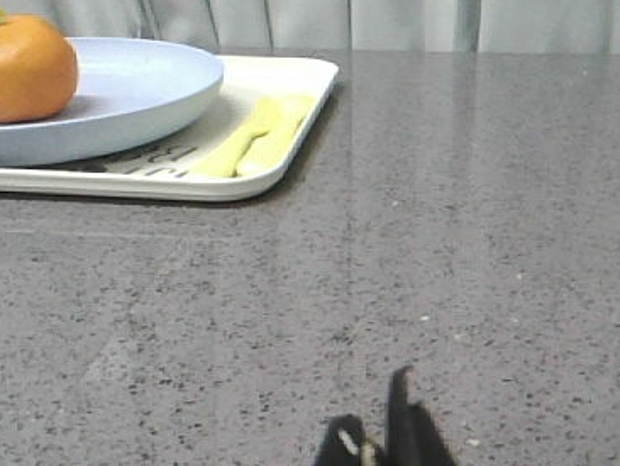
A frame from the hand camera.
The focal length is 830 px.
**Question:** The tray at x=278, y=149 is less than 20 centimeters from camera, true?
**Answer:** nope

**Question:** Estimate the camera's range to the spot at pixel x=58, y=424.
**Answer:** approx. 26.8 centimeters

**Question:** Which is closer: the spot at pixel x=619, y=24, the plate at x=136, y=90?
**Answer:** the plate at x=136, y=90

